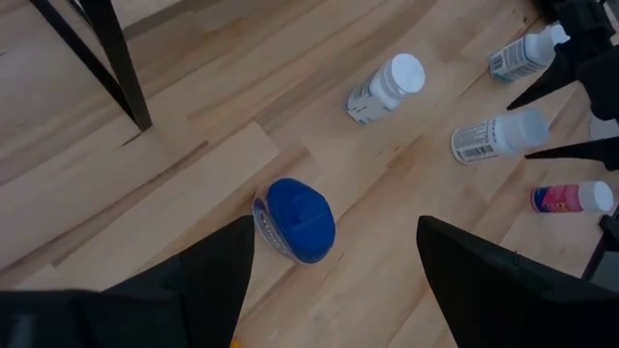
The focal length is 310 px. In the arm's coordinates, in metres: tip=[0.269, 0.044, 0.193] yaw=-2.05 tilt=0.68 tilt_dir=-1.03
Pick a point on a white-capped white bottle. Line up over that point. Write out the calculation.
White-capped white bottle: pixel (398, 80)
Where the gripper would land: (239, 240)
Gap right in the image ≈ 0.120 m
Gap up in the image ≈ 0.141 m
Image right, in the arm's axes = (cos(yaw), sin(yaw)) = (cos(-2.05), sin(-2.05)) = (-0.461, -0.887)
Image up, in the arm's axes = (-sin(yaw), cos(yaw)) = (0.887, -0.461)
Move = gap right * image right + gap up * image up = 0.120 * (-0.461, -0.887) + 0.141 * (0.887, -0.461) = (0.070, -0.171) m
Target = tip + move = (0.269, 0.044) + (0.070, -0.171) = (0.339, -0.127) m
Length of the move = sqrt(0.070^2 + (-0.171)^2) = 0.185 m
Lined up before moving (within 0.02 m)? 0.185 >= 0.02, so no
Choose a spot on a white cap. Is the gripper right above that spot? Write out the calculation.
White cap: pixel (596, 198)
Where the gripper would land: (239, 240)
Gap right in the image ≈ 0.417 m
Gap up in the image ≈ 0.050 m
Image right, in the arm's axes = (cos(yaw), sin(yaw)) = (cos(-2.05), sin(-2.05)) = (-0.461, -0.887)
Image up, in the arm's axes = (-sin(yaw), cos(yaw)) = (0.887, -0.461)
Move = gap right * image right + gap up * image up = 0.417 * (-0.461, -0.887) + 0.050 * (0.887, -0.461) = (-0.148, -0.393) m
Target = tip + move = (0.269, 0.044) + (-0.148, -0.393) = (0.121, -0.349) m
Length of the move = sqrt((-0.148)^2 + (-0.393)^2) = 0.420 m
Lined up (within 0.02 m)? 0.420 >= 0.02, so no
